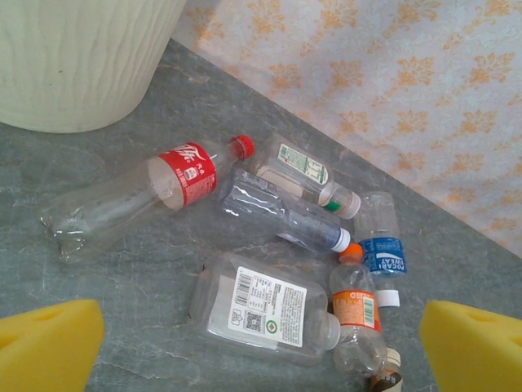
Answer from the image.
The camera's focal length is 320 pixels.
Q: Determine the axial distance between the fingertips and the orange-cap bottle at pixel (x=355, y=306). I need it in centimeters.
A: 21.1 centimeters
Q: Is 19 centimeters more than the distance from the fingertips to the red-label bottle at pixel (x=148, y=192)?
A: no
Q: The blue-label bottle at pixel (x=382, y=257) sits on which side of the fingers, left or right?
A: right
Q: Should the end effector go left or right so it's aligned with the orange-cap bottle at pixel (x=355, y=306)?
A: right
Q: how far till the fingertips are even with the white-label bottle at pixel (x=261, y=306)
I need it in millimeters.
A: 168 millimeters
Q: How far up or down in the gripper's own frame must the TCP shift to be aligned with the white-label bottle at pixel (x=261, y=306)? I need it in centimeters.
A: 16.3 centimeters down
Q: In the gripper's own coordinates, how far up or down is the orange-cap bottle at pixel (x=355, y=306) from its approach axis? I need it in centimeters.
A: 20.5 centimeters down
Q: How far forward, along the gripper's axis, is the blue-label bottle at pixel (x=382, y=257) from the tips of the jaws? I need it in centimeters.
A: 27.9 centimeters
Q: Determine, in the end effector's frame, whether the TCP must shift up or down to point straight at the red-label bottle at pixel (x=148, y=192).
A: down
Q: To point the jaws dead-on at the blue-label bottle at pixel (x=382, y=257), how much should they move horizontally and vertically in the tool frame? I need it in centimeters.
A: 16.1 centimeters right / 18.5 centimeters down
